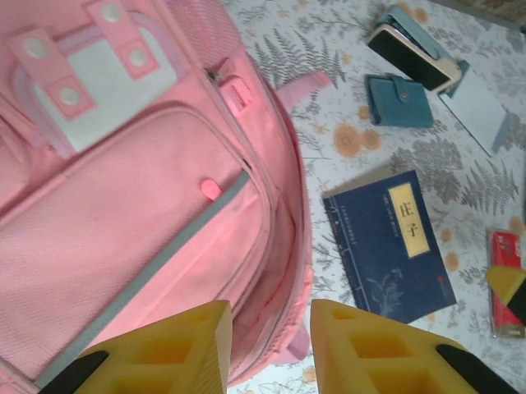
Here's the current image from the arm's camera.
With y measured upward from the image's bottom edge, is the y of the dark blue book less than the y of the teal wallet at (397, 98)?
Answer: yes
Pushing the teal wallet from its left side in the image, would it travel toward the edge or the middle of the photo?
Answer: the edge
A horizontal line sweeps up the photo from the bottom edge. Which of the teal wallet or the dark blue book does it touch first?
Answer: the dark blue book
